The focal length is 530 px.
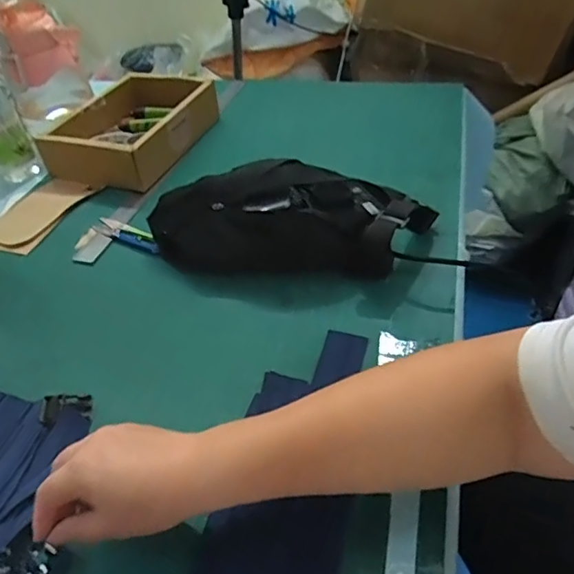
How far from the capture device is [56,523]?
1.168 ft

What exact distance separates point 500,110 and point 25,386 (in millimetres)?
1477

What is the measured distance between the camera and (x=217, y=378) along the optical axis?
0.485 meters

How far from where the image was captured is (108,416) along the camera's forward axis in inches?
18.48

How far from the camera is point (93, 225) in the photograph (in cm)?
67.6

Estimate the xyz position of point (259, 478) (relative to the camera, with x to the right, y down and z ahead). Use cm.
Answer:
(-1.7, 11.9, 32.7)

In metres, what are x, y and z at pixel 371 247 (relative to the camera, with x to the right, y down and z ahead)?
(0.087, -0.041, 0.541)

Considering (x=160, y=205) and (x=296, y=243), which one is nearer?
(x=296, y=243)

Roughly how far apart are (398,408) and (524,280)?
4.071 feet

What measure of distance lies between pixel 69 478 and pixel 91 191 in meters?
0.485

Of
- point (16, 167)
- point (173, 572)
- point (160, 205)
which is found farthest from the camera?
point (16, 167)

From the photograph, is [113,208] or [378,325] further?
[113,208]

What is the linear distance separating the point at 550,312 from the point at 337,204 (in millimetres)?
1116

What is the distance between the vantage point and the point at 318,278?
557 mm

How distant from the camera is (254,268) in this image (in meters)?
0.566

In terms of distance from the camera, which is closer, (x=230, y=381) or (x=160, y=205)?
(x=230, y=381)

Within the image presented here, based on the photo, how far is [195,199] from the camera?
591 millimetres

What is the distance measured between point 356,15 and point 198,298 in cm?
126.9

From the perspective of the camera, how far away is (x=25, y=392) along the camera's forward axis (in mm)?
498

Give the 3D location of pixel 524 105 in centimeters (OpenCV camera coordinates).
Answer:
(66.9, -51.2, 148.6)

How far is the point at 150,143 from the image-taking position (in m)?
0.713

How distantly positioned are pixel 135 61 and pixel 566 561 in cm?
210.5

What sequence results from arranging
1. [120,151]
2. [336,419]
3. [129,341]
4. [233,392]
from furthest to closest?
[120,151]
[129,341]
[233,392]
[336,419]
